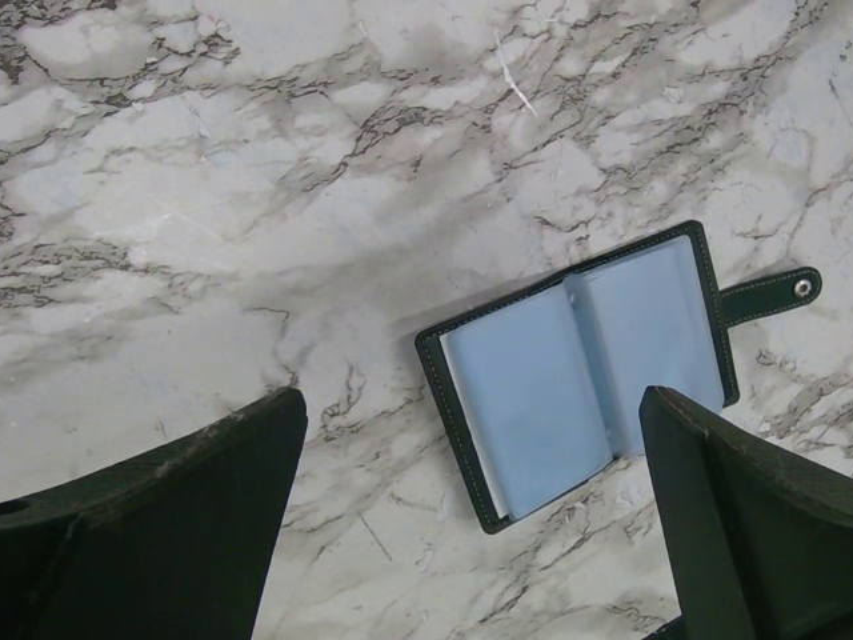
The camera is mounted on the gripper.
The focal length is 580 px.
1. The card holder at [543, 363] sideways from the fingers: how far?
I'd say 2.6 cm right.
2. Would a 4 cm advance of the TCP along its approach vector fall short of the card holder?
Yes
